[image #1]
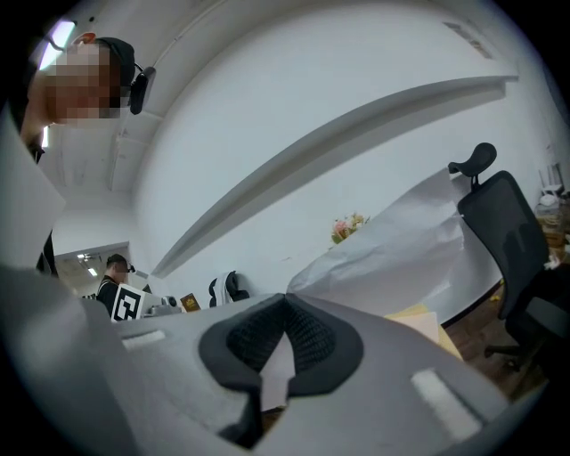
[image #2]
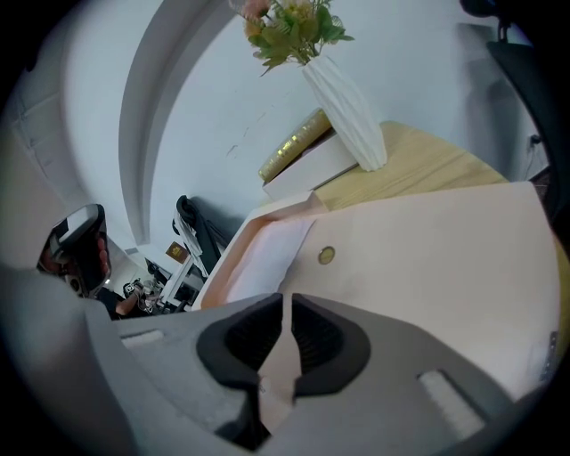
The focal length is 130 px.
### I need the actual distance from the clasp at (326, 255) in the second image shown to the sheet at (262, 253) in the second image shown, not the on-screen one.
6.0 inches

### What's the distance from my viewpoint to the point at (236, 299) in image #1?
33.4 inches

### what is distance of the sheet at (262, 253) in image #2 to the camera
11.5 inches

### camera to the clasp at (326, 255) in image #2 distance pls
7.4 inches

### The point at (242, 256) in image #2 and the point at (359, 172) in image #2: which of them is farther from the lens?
the point at (242, 256) in image #2

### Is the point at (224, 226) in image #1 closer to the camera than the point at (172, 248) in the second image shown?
yep

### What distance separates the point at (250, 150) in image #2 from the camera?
19.2 inches

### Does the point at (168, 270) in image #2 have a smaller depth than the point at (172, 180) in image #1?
nope

